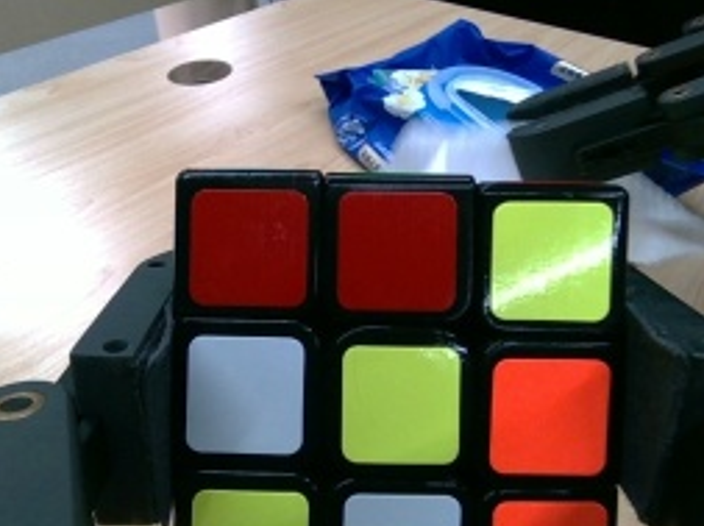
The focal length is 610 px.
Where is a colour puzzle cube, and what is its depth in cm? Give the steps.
Pixel: (402, 301)
Endpoints: (173, 391), (616, 391)
Size in the image = 616 - 173 = 443 px
True size ~ 6.0 cm
Distance = focal length * true size / size in the image = 610 * 6.0 / 443 = 8.3 cm
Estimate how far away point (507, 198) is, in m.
0.081
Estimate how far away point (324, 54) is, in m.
0.479
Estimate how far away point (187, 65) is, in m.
0.476
